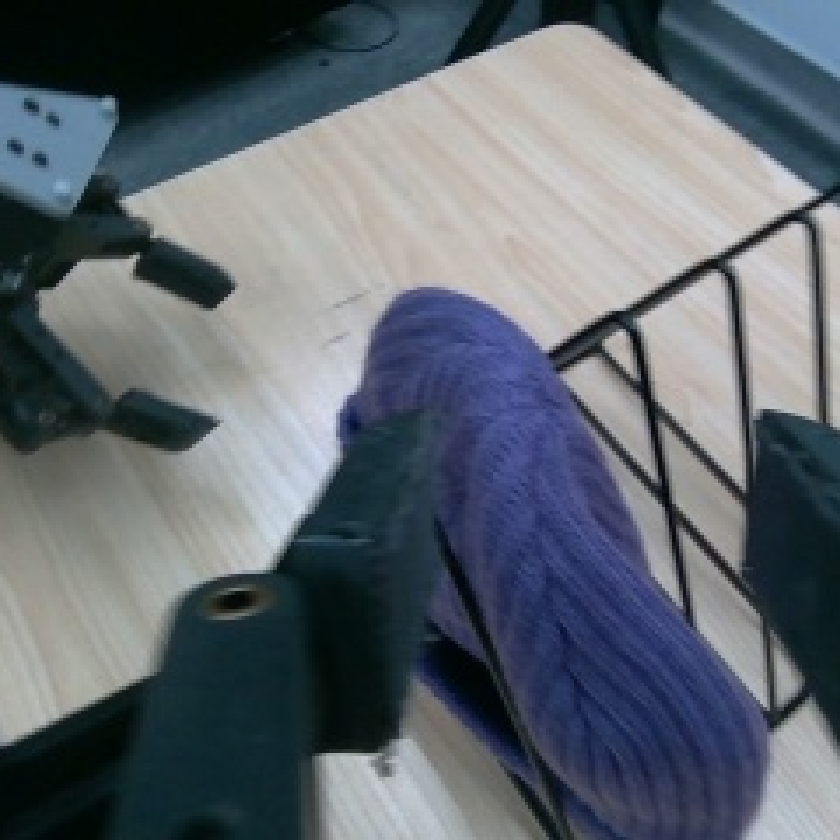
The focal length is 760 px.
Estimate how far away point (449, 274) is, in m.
0.42
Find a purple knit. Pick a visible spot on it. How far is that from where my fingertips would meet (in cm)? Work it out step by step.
Where the fingertips would meet: at (587, 463), depth ≈ 11.2 cm
Purple knit: at (645, 726), depth ≈ 15.2 cm
Ahead = object depth − fingertip depth = 15.2 − 11.2 = 4.0 cm
Right of the fingertips ≈ 1.5 cm
Down from the fingertips ≈ 5.5 cm
Distance = √(ahead² + right² + down²) = √(4.0² + 1.5² + 5.5²) = 7.0 cm
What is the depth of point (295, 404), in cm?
37.6
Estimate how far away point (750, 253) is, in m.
0.44
